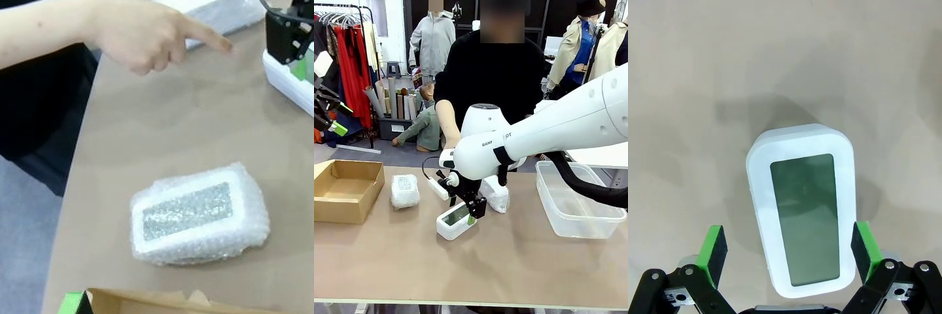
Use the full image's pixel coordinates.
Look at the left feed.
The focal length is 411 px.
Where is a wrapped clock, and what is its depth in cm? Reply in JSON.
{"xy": [200, 215], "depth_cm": 43.5}
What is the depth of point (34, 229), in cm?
173.9
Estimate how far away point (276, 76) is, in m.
0.506
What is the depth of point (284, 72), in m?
0.492
